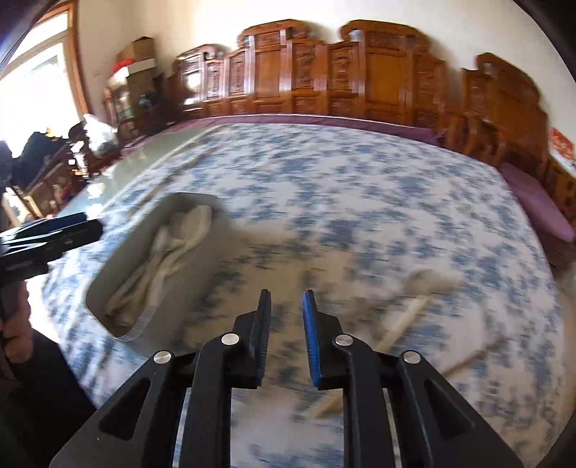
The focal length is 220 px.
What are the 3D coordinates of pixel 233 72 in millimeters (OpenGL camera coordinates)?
(-369, 1183, -1177)

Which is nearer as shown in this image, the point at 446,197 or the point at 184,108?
the point at 446,197

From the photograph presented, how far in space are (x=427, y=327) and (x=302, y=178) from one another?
0.305 metres

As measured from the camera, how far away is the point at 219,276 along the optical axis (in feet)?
0.819

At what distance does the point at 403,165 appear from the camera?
0.410 m

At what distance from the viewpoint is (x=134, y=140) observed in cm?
131.5

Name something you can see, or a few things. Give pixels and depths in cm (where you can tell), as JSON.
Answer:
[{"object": "chopstick", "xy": [468, 360]}, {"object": "purple cushion", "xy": [540, 205]}, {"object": "tray", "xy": [144, 324], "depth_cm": 15.3}]

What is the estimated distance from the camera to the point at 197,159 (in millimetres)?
506

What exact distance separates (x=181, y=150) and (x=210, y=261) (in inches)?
20.71

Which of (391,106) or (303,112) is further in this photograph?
(303,112)

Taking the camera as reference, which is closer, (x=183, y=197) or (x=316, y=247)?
(x=316, y=247)

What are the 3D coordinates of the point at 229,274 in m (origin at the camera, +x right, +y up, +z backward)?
(-0.067, -0.037, -0.251)

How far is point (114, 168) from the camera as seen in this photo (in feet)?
2.098

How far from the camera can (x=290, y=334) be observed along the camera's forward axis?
0.641 ft

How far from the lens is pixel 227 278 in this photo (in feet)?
0.809

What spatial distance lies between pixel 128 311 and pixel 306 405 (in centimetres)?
22.9

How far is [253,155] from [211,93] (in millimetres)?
1341

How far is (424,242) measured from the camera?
0.846 feet
